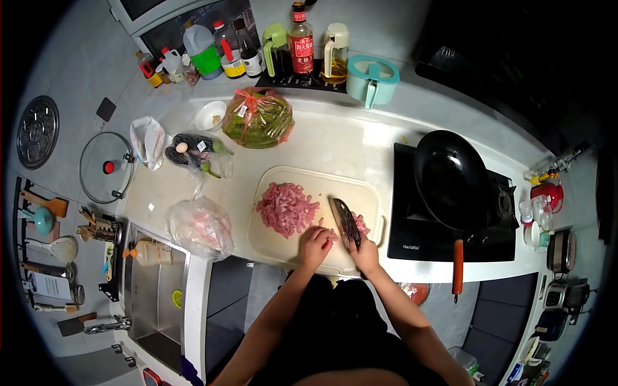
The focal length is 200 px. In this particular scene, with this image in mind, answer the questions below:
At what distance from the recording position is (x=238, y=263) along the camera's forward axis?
1272 millimetres

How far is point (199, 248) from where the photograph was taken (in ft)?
2.033

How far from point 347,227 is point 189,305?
670 millimetres

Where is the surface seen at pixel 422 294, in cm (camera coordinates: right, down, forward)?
(74.2, 65.3, 102.3)

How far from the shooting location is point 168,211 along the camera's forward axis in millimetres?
644

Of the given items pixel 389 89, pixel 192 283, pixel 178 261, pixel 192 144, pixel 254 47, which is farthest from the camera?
pixel 178 261

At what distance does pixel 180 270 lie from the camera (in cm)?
83.7

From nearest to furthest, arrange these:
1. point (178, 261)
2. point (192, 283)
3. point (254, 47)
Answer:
1. point (254, 47)
2. point (192, 283)
3. point (178, 261)

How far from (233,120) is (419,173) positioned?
0.642m

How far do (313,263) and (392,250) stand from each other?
0.922 ft

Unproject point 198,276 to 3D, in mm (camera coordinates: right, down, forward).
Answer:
(-412, 306, 612)

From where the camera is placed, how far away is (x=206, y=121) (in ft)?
2.446

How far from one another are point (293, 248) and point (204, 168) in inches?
17.78

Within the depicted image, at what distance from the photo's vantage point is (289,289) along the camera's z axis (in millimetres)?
448

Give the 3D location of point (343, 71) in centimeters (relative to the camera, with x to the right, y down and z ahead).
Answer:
(9.9, -35.5, 48.6)

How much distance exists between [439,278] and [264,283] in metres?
1.185

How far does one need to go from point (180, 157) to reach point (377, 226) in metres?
0.791

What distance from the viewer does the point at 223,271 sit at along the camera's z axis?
1.146 m

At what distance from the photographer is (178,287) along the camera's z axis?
0.815m

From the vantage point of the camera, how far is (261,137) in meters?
0.650

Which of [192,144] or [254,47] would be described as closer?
[254,47]

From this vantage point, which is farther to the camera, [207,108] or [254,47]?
[207,108]

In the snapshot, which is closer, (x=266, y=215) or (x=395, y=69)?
(x=395, y=69)
